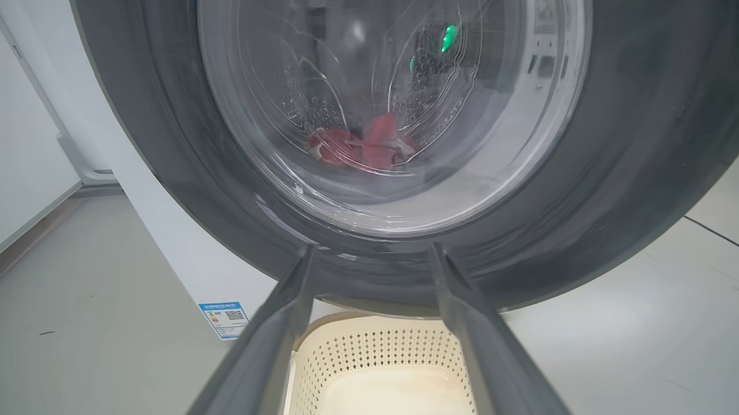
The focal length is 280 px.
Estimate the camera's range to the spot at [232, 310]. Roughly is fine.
43 centimeters
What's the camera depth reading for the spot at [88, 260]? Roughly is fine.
68 centimeters
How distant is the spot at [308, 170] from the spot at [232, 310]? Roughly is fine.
28 centimeters
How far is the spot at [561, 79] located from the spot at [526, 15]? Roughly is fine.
8 centimeters
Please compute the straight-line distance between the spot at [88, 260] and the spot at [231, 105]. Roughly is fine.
75 centimeters
